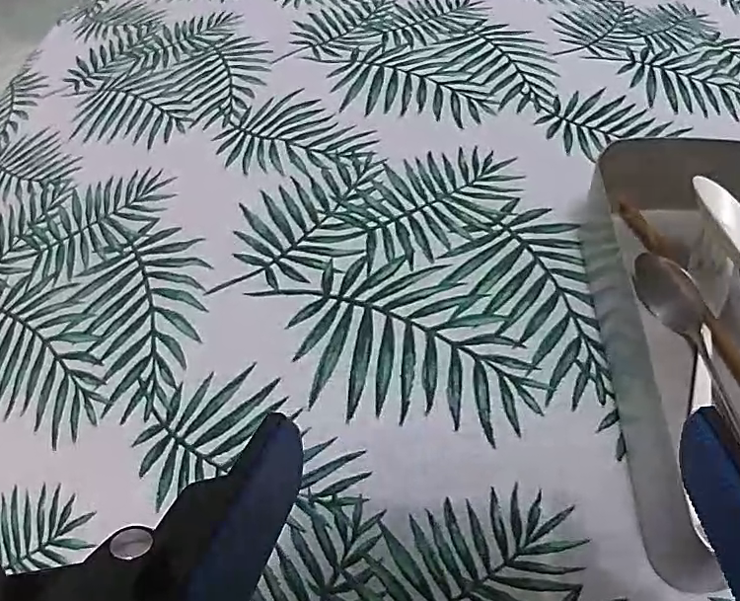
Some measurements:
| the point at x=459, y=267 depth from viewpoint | 11.9 in |
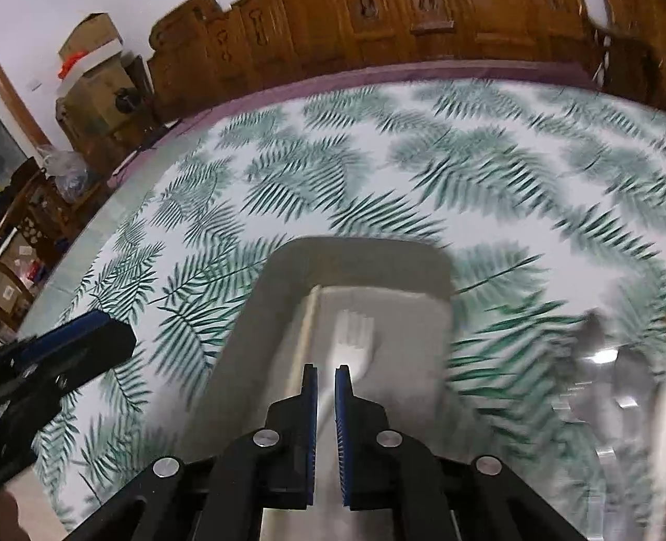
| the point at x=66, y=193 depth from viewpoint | 49.0 in |
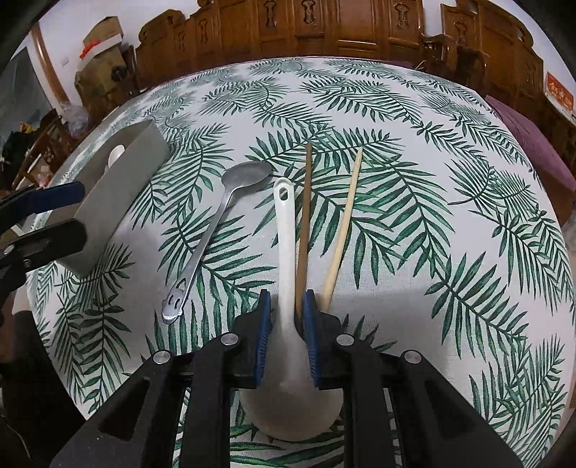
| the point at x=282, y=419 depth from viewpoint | 3.6 in |
